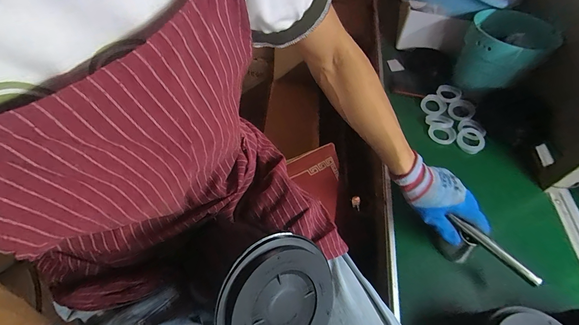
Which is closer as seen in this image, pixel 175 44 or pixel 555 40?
pixel 175 44

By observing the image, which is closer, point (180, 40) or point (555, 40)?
point (180, 40)

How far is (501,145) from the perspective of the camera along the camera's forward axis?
0.68m

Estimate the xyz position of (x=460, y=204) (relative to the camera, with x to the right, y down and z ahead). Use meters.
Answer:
(0.270, 0.066, 0.452)

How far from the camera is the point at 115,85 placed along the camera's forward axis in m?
0.17

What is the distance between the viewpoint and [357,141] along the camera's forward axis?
38.61 inches

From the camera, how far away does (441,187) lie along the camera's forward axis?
45.8cm

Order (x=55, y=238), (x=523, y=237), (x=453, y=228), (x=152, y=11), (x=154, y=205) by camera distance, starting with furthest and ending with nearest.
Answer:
(x=523, y=237), (x=453, y=228), (x=154, y=205), (x=55, y=238), (x=152, y=11)

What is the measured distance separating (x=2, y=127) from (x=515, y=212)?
0.78 metres

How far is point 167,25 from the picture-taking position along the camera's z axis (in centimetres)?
17.4

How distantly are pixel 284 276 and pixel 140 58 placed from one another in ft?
0.70

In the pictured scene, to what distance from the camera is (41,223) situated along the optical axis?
19.0 centimetres

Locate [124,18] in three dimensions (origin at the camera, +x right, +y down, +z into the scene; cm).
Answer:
(-10.1, -8.8, 17.5)

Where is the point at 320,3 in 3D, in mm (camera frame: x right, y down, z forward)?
(33, -167, 299)

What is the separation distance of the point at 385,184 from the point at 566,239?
34.2cm

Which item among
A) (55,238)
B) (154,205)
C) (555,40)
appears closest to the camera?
(55,238)

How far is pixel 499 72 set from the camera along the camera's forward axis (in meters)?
0.67

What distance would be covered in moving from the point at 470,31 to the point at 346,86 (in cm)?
51.3

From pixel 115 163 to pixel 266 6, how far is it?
0.617 feet

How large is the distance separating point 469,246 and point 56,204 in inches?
21.42

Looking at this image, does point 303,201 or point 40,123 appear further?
point 303,201

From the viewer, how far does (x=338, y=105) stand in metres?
0.42

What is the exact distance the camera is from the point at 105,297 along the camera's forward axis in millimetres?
331
